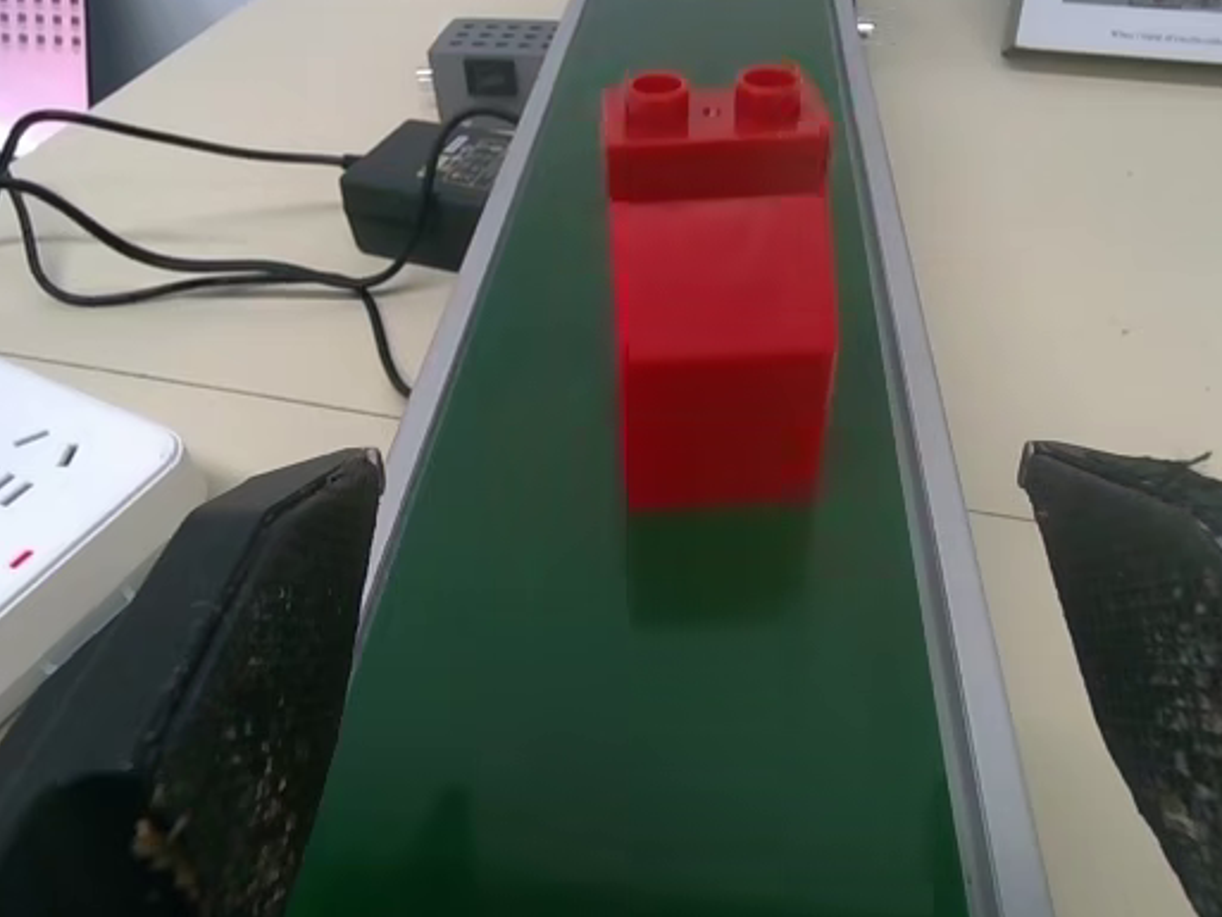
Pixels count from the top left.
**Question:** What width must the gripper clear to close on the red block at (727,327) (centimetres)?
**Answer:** Somewhere near 3.2 cm.

